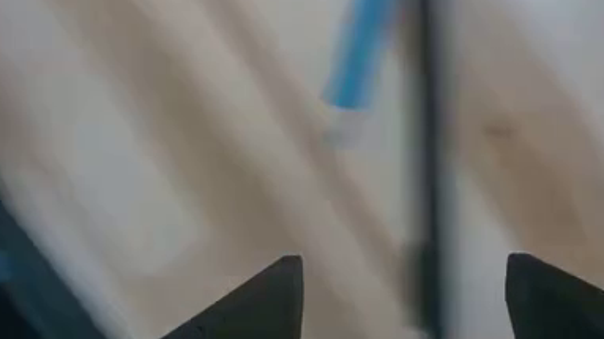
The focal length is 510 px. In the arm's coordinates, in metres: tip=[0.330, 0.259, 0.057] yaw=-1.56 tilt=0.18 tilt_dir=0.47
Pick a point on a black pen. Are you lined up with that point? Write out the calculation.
Black pen: at (429, 134)
Going straight down, the gripper lands at: (403, 198)
Error right in the image ≈ 0.008 m
Error up in the image ≈ 0.022 m
Image right, in the arm's axes = (cos(yaw), sin(yaw)) = (cos(-1.56), sin(-1.56)) = (0.011, -1.000)
Image up, in the arm's axes = (-sin(yaw), cos(yaw)) = (1.000, 0.011)
Move = error right × image right + error up × image up = 0.008 × (0.011, -1.000) + 0.022 × (1.000, 0.011) = (0.022, -0.008) m
Target = tip + move = (0.330, 0.259) + (0.022, -0.008) = (0.352, 0.251) m
Distance to move = √(0.022² + (-0.008)²) = 0.023 m
Lined up (within 0.02 m)? 0.023 ≥ 0.02, so no
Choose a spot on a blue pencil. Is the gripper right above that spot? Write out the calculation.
Blue pencil: at (376, 0)
Going straight down, the gripper lands at: (403, 198)
Error right in the image ≈ -0.010 m
Error up in the image ≈ 0.065 m
Image right, in the arm's axes = (cos(yaw), sin(yaw)) = (cos(-1.56), sin(-1.56)) = (0.011, -1.000)
Image up, in the arm's axes = (-sin(yaw), cos(yaw)) = (1.000, 0.011)
Move = error right × image right + error up × image up = -0.010 × (0.011, -1.000) + 0.065 × (1.000, 0.011) = (0.065, 0.011) m
Target = tip + move = (0.330, 0.259) + (0.065, 0.011) = (0.395, 0.270) m
Distance to move = √(0.065² + 0.011²) = 0.066 m
Lined up (within 0.02 m)? 0.066 ≥ 0.02, so no
